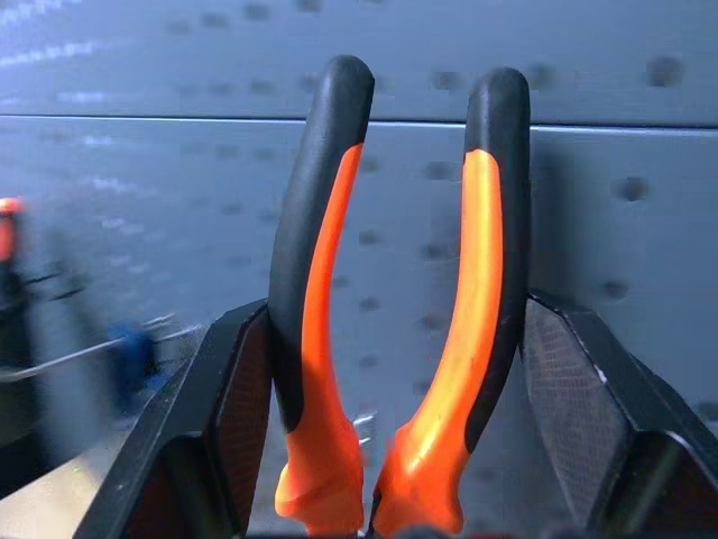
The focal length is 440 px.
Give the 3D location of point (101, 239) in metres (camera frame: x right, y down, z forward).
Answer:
(-0.156, -0.019, 0.270)

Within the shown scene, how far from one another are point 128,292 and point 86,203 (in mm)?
61

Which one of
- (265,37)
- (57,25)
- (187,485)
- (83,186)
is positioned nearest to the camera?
(187,485)

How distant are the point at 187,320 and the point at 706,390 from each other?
21.3 cm

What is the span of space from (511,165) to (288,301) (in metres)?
0.050

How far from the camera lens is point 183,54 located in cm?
17.4

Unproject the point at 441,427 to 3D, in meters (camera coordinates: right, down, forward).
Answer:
(0.016, 0.029, 0.082)

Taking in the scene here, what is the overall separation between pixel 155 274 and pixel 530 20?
0.696 ft

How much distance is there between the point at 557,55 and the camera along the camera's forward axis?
0.331ft

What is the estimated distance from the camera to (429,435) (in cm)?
8.3

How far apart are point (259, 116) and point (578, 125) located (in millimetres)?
106

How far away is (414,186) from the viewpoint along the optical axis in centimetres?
13.0

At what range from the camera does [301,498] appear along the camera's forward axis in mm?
87

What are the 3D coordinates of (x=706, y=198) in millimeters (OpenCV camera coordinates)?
(75, -16, 93)

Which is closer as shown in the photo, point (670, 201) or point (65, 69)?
point (670, 201)

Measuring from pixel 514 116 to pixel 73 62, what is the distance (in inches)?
9.50

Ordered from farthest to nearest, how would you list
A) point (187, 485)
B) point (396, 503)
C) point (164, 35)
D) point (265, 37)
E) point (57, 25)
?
point (57, 25)
point (164, 35)
point (265, 37)
point (396, 503)
point (187, 485)

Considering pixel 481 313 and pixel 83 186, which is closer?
pixel 481 313

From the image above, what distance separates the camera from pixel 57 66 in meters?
0.241

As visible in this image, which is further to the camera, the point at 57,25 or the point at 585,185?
the point at 57,25

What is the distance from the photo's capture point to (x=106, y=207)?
0.254 m

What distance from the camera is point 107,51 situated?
0.675 ft

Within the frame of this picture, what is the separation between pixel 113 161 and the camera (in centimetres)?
23.3
